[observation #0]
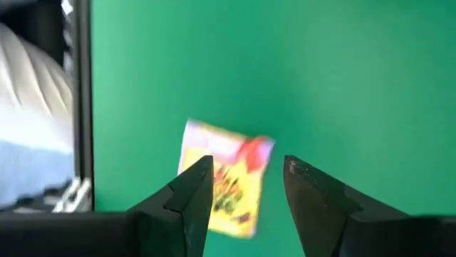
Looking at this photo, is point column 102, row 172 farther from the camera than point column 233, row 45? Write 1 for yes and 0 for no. 1
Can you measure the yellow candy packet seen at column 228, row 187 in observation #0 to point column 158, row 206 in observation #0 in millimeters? 130 mm.
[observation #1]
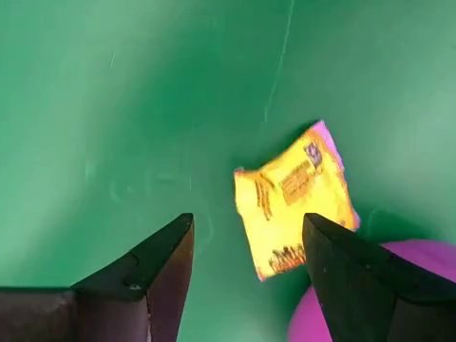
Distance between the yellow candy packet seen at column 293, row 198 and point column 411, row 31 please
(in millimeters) 101 mm.
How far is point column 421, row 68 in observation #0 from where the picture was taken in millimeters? 157 mm.
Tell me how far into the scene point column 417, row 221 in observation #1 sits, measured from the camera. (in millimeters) 205 mm.
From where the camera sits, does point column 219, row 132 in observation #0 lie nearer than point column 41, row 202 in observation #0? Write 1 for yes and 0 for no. 1
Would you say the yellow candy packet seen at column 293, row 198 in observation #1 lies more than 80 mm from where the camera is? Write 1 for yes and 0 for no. 1
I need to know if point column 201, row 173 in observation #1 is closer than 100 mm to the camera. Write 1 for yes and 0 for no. 0
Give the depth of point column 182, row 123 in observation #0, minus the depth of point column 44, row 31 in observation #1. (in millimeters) 74 mm.
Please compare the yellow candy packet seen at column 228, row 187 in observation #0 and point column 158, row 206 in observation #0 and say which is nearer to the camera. Point column 158, row 206 in observation #0.
